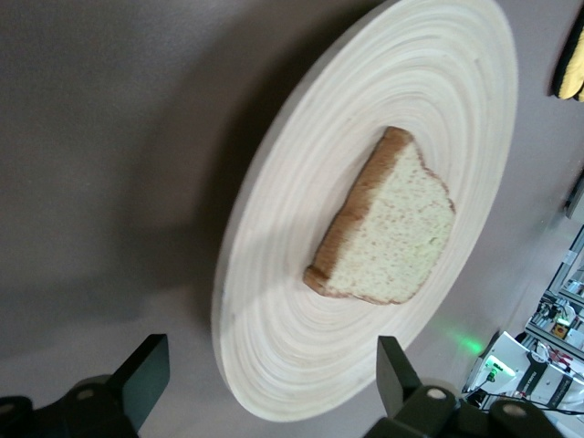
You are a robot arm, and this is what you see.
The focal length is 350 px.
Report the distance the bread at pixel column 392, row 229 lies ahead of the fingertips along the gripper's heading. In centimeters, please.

around 9.8 centimeters

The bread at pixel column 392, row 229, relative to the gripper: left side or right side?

right

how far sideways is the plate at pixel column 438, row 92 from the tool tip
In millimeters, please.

110 millimeters right

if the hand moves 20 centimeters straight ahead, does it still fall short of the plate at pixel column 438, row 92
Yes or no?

no

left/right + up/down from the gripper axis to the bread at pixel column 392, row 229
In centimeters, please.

8.1 centimeters right; 4.9 centimeters up

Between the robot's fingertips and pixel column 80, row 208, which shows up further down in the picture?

the robot's fingertips

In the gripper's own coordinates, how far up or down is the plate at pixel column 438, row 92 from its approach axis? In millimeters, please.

145 millimeters up

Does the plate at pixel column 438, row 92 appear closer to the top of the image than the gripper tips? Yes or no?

yes

